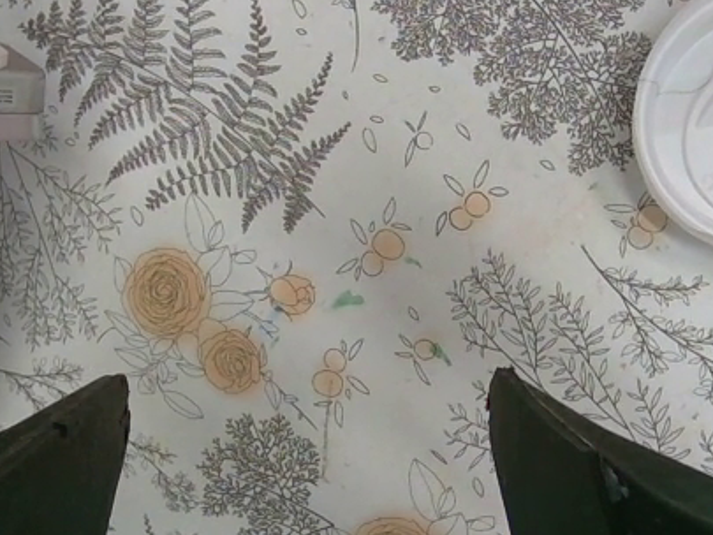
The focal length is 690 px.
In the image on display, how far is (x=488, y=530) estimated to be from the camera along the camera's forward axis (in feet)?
0.877

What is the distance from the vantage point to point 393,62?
0.882 feet

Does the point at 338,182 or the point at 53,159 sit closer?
the point at 338,182

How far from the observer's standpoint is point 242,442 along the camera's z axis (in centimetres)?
28.8

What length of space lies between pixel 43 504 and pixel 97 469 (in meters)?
0.025

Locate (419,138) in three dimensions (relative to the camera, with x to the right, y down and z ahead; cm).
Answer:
(2.4, -4.9, 26.8)

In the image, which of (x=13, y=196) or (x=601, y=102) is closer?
(x=601, y=102)

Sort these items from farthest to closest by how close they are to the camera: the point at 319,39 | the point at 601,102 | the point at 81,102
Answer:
the point at 81,102
the point at 319,39
the point at 601,102

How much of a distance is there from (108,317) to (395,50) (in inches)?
6.53

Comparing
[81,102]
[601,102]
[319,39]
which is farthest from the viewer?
[81,102]

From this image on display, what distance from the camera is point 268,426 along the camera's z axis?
0.285 meters

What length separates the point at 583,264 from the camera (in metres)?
0.256

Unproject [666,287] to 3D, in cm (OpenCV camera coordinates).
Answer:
(10.9, 0.7, 25.1)

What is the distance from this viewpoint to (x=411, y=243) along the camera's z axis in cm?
27.0

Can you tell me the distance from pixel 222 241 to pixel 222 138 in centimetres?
4.3

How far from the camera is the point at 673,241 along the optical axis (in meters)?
0.250

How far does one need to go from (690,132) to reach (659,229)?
0.034 m

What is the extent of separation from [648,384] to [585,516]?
0.565ft

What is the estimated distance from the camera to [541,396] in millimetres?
130

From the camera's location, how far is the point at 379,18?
10.61 inches

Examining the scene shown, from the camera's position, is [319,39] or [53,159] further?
[53,159]

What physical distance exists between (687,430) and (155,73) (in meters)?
0.250

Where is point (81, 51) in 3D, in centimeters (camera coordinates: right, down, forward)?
(-12.0, -9.4, 29.8)
